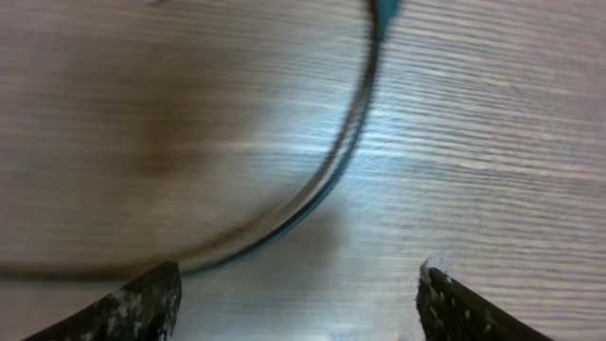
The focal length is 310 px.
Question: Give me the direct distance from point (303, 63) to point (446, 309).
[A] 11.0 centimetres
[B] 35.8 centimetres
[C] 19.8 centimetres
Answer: A

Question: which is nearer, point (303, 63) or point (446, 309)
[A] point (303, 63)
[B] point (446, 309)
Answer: B

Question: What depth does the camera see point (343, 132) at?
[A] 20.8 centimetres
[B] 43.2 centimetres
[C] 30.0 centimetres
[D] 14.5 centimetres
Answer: D

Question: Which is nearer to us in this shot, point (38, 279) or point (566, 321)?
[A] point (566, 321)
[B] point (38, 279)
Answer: B

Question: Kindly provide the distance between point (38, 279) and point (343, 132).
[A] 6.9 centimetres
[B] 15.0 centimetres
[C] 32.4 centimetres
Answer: B

